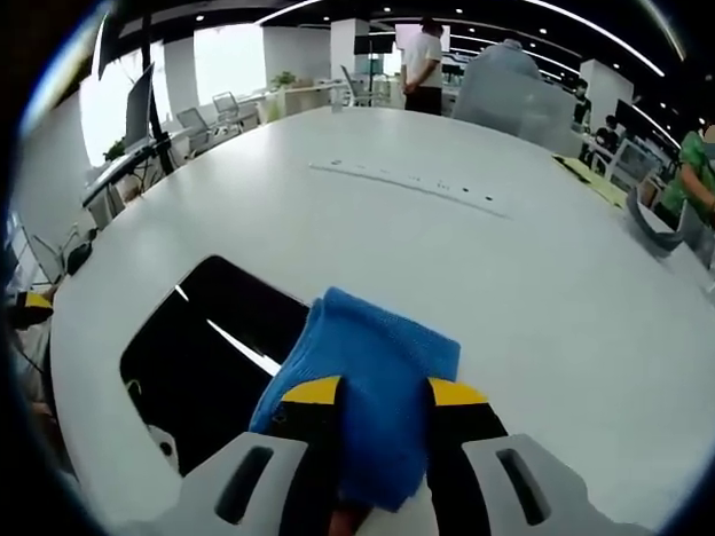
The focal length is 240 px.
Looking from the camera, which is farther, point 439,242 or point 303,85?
point 303,85

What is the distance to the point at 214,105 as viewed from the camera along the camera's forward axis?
2616 mm

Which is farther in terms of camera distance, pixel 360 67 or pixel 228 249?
pixel 360 67

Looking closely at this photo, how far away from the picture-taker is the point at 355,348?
0.396 feet

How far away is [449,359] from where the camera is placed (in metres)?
0.118

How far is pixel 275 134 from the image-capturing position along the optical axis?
1.798 ft

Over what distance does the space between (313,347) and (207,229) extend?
8.84 inches

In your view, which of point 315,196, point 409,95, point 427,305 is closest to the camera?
point 427,305

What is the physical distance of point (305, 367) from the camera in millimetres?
119

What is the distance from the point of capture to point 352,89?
1.674m

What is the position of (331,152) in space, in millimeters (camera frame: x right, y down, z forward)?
(-48, -205, 393)

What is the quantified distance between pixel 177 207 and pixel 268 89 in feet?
15.149

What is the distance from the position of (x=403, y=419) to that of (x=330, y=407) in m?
0.041

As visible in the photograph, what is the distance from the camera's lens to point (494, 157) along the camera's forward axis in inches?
15.69

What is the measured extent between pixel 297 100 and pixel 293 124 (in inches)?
127.47

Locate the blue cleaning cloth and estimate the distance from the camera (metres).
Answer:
(370, 393), 0.105 metres

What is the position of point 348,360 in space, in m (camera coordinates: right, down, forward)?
(-0.005, 0.047, 0.117)

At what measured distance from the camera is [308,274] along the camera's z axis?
0.639 feet
